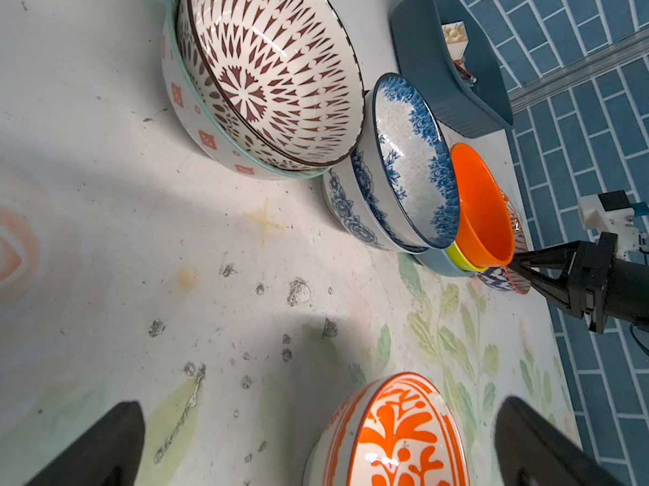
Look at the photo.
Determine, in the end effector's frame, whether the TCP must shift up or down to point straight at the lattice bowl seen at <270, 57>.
Up.
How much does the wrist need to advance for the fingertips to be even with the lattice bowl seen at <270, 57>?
About 182 mm.
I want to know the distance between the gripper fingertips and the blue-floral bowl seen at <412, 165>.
About 243 mm.
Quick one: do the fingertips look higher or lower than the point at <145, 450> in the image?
Higher.
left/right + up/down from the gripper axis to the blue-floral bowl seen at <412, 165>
Right: 81 mm; down: 30 mm.
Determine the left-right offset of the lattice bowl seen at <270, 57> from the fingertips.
Left: 30 mm.
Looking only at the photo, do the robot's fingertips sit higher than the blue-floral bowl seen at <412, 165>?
No.
